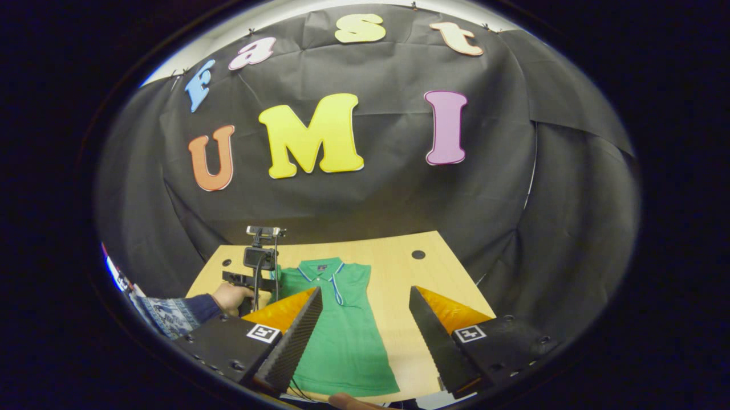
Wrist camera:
farther item, the spot at pixel <474, 159> vs the shirt at <342, 335>: spot at pixel <474, 159>
camera depth of the spot at pixel <330, 121> (centimeters): 52.7
the spot at pixel <390, 75> → the shirt at <342, 335> length (centimeters): 92.2
the spot at pixel <236, 191> depth (centimeters): 62.1
the spot at pixel <382, 197> distance from viewpoint (centimeters): 68.1
camera-to-spot at pixel <368, 164> distance (centimeters): 61.1
front-most of the spot at pixel <390, 75>, the spot at pixel <459, 145>: spot at pixel <390, 75>
